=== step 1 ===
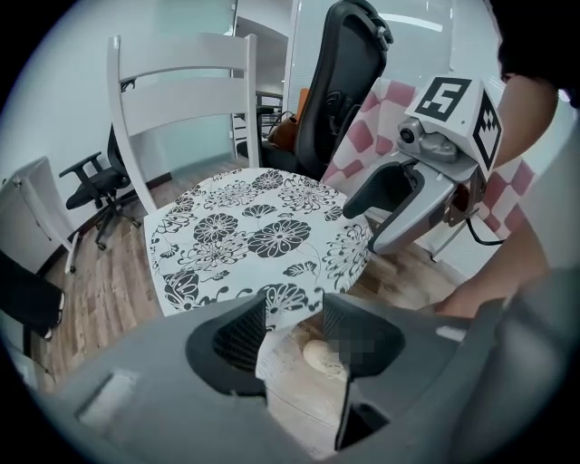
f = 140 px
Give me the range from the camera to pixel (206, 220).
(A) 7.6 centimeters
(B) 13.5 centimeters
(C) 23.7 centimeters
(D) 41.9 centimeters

(C) 23.7 centimeters

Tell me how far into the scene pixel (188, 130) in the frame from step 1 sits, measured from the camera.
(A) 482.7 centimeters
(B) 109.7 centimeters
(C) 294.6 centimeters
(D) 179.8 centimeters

(B) 109.7 centimeters

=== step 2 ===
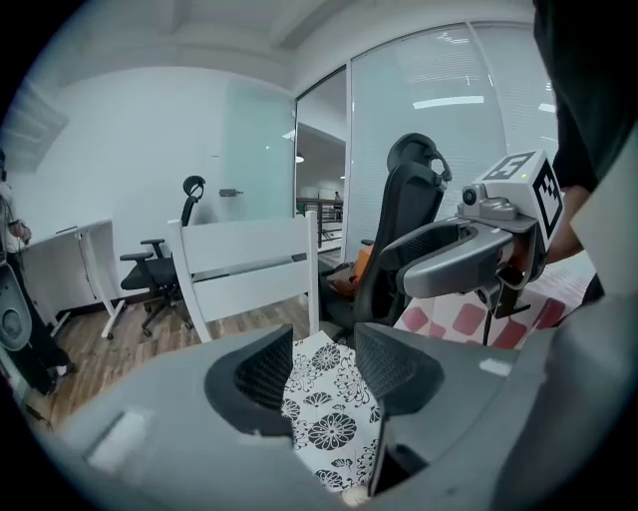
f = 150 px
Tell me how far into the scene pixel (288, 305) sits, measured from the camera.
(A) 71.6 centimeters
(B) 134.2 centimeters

(B) 134.2 centimeters

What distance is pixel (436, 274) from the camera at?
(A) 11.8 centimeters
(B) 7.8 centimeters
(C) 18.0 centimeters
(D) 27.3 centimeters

(B) 7.8 centimeters

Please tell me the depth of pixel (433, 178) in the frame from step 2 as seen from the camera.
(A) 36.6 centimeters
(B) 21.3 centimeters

(A) 36.6 centimeters

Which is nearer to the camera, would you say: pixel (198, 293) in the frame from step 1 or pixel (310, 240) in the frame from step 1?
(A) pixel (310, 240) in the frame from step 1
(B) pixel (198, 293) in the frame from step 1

(B) pixel (198, 293) in the frame from step 1

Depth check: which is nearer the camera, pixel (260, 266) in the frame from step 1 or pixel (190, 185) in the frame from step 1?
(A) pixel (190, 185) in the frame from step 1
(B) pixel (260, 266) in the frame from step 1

(B) pixel (260, 266) in the frame from step 1

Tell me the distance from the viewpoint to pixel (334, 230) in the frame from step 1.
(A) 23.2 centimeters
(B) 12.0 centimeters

(A) 23.2 centimeters

